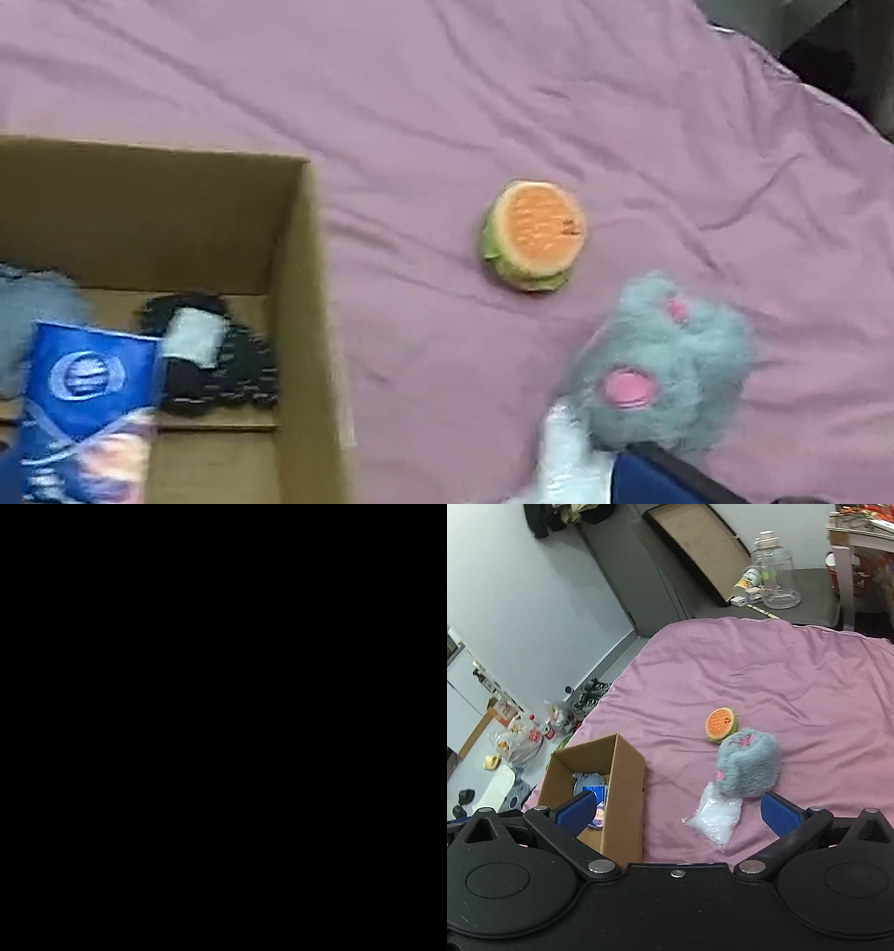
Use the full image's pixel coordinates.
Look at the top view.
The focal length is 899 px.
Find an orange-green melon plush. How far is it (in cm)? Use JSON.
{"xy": [533, 235], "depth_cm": 44.9}
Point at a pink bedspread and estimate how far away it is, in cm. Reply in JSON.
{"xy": [392, 9], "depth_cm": 55.7}
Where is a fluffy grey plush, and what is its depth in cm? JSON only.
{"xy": [662, 367], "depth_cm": 35.3}
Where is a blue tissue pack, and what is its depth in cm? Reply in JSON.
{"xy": [90, 420], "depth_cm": 32.8}
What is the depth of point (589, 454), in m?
0.363
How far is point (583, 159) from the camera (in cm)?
51.8
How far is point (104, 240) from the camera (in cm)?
37.2
